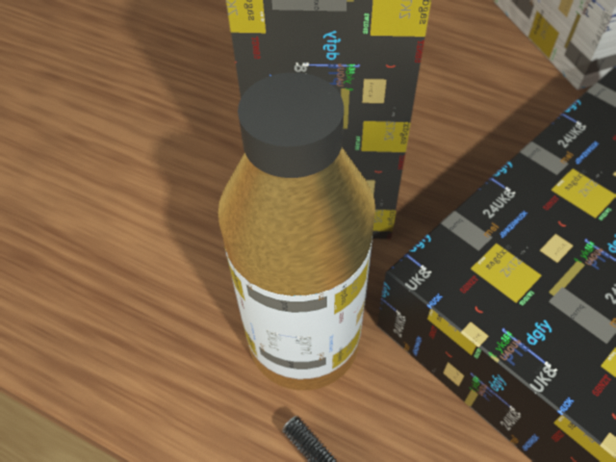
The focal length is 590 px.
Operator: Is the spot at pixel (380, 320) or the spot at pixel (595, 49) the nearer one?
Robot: spot at pixel (380, 320)
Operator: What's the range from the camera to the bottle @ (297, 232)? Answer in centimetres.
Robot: 18.2
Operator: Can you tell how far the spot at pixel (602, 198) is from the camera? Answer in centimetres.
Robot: 26.9
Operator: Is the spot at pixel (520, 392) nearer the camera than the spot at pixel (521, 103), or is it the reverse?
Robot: spot at pixel (520, 392)
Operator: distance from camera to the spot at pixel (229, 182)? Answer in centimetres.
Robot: 19.9
